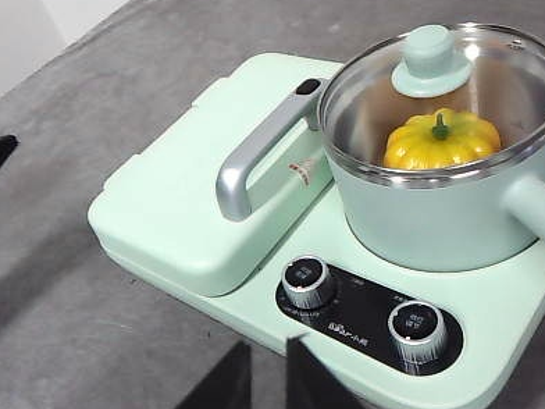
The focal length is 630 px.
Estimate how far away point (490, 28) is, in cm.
42.9
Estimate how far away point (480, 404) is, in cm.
35.8
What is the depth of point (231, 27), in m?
0.884
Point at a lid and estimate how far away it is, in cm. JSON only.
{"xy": [497, 73], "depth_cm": 42.7}
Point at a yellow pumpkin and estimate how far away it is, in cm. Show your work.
Location: (446, 137)
Edges: (386, 142), (499, 133)
Apparent size = √((499 − 386)² + (142 − 133)²) = 113 px
True size ≈ 7.5 cm
Depth = focal length × true size ÷ apparent size = 630 × 7.5 ÷ 113 = 41.8 cm
